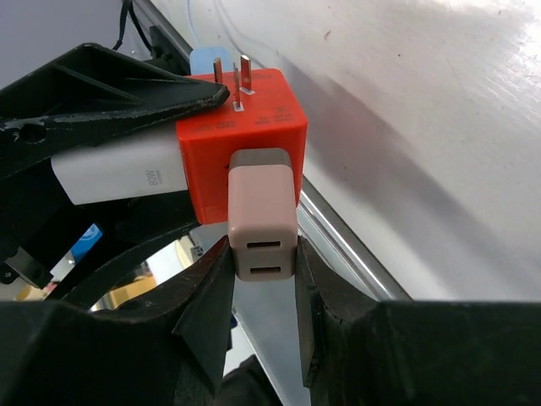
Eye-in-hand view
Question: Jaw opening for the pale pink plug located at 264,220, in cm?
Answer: 2.5 cm.

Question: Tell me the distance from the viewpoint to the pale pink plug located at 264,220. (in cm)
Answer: 11.9 cm.

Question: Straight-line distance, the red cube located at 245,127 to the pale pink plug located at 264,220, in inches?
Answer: 1.9 in.

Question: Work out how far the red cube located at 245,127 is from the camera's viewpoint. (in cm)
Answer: 14.6 cm.

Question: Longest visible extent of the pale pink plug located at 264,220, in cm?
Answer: 5.5 cm.

